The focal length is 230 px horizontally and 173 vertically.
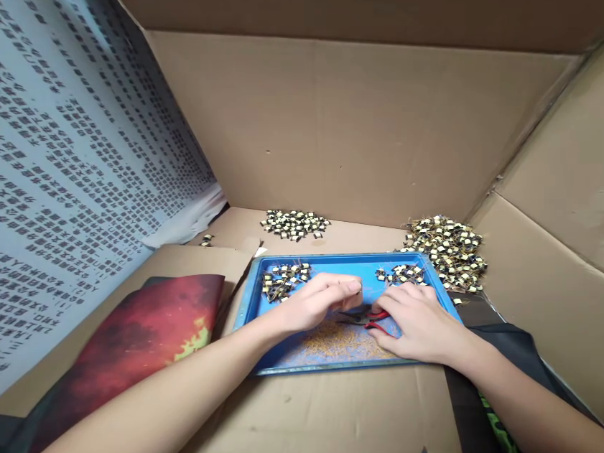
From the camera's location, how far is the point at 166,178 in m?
0.550

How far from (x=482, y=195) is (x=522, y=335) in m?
0.326

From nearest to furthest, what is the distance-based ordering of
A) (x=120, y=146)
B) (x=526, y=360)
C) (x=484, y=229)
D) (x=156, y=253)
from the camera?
(x=526, y=360), (x=484, y=229), (x=120, y=146), (x=156, y=253)

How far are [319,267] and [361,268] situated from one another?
8.2cm

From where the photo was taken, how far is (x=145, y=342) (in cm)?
32.6

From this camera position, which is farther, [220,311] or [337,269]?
[337,269]

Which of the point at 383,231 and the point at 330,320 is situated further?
the point at 383,231

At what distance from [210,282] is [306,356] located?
200 millimetres

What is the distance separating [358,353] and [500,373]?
0.171m

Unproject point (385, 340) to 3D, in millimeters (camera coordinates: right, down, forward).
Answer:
(110, 205, 279)

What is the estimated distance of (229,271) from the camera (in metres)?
0.439

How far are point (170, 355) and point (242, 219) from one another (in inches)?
14.78

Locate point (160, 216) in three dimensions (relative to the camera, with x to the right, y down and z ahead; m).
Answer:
(-0.280, -0.024, 0.536)

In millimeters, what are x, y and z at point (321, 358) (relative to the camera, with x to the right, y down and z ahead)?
(27, 243, 300)

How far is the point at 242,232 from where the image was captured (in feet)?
1.819

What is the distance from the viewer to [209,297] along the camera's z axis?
1.170 ft

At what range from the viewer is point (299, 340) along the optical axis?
0.324 m

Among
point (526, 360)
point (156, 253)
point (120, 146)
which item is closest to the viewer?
point (526, 360)

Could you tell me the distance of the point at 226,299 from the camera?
1.316 feet

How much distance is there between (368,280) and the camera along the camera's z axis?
404 mm

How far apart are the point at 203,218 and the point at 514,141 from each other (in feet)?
2.094

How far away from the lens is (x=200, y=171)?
25.23 inches
